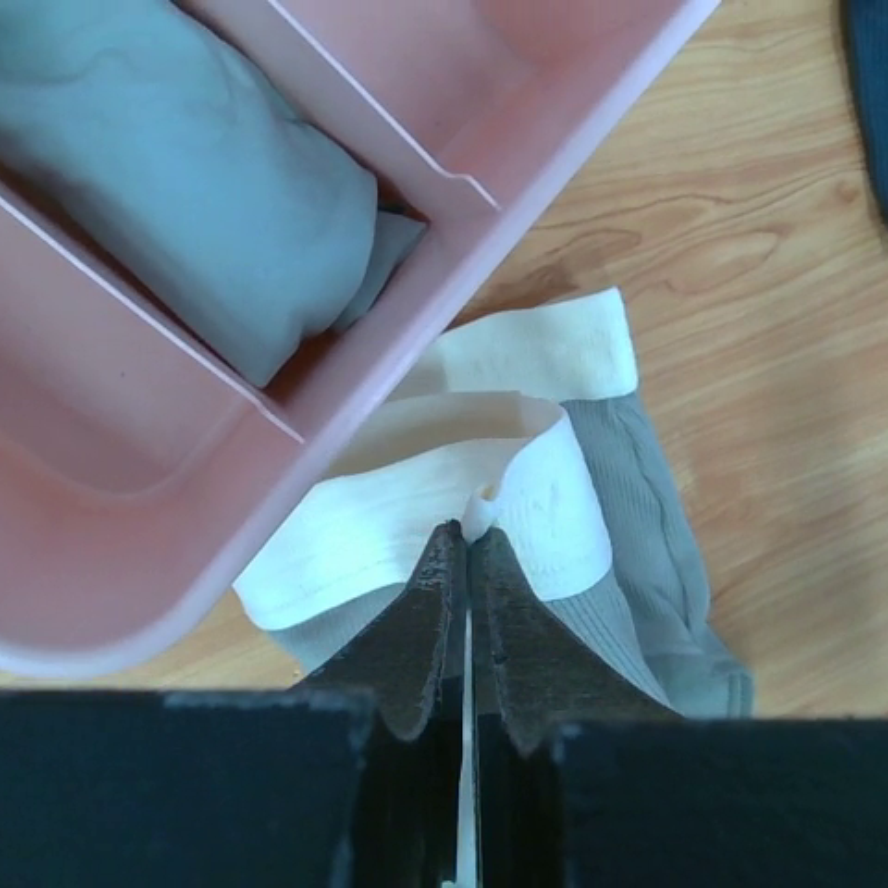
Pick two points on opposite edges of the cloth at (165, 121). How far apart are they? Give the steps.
Real span ≈ 5.0 cm
Endpoints: (80, 221), (229, 47)
Apparent span = √((229 − 80)² + (221 − 47)²) = 229 px
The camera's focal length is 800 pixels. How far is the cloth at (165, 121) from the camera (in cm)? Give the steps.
Distance from the camera = focal length × real span ÷ apparent span = 800 × 5.0 ÷ 229 = 17.5 cm
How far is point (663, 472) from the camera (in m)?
0.262
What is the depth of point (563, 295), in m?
0.247
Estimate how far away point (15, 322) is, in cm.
20.2
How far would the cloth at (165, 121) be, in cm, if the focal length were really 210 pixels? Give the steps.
Distance from the camera = focal length × real span ÷ apparent span = 210 × 5.0 ÷ 229 = 4.6 cm
